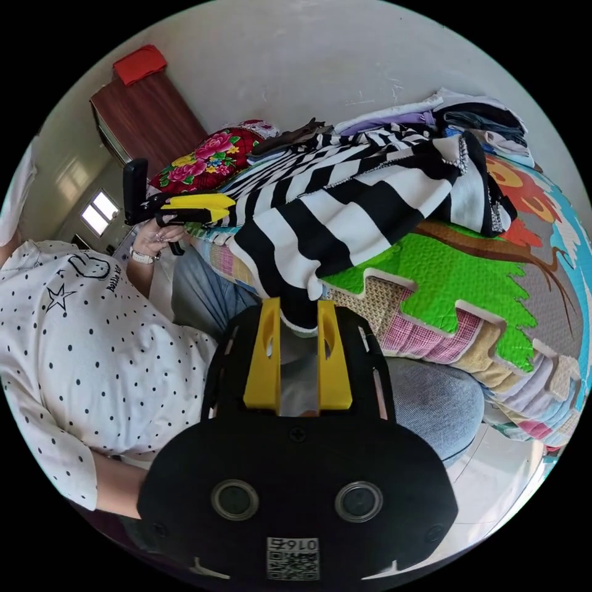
1. how much deeper in the frame is the spot at (x=430, y=411) than the spot at (x=335, y=332)
Report lengths in centimeters. Reply in plain English.
That's about 4.8cm.
2. So how far away from us is the spot at (x=217, y=227) in this picture, in centimeters? Reply in plain English.
Estimated at 42.9cm.
3. Q: distance between the spot at (x=269, y=150) and the spot at (x=430, y=411), in centimeters? Reply in plain English.
Roughly 122.5cm in a straight line.
4. Give me the depth of the spot at (x=406, y=292). Report lengths in centimeters. Reply in plain English.
Looks like 15.0cm.
5. What depth does the camera see the spot at (x=254, y=357) at, in centimeters? Reply in plain English.
I'd estimate 7.6cm.
